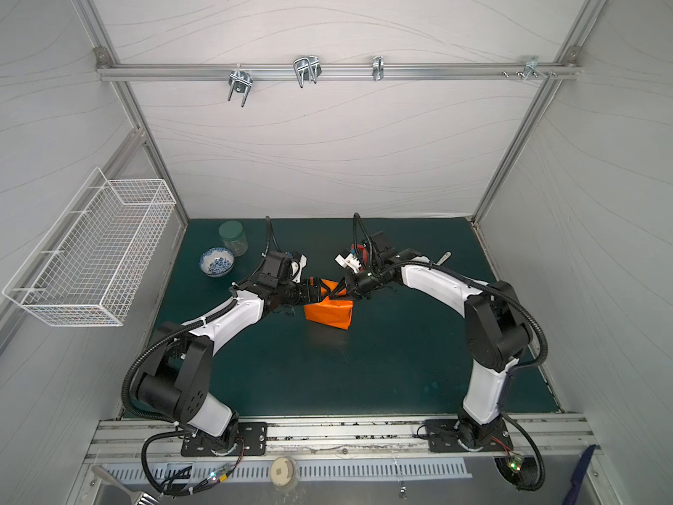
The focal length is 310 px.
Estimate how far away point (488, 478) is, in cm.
70.6
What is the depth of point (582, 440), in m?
0.753
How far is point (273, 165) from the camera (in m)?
1.093
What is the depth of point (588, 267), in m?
0.769
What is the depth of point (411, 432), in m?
0.783
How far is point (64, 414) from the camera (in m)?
0.667
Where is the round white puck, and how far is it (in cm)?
(282, 468), 62.0 cm
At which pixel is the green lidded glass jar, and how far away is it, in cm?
(232, 233), 105.6 cm
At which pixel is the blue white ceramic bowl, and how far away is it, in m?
(216, 261), 1.095 m
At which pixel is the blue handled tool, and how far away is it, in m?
(576, 479), 0.703 m
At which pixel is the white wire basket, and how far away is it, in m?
(80, 271), 0.682 m
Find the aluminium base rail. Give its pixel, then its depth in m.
(111, 440), 0.760 m
